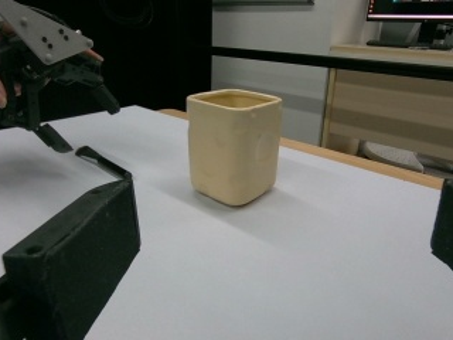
What is the distance between the camera and the brush handle at (102, 162), in cm?
40.6 centimeters
please estimate depth for the cup at (234, 145)
I need it in cm.
29.4 centimeters
How broad is the cup at (234, 145), in cm?
9.6 centimeters
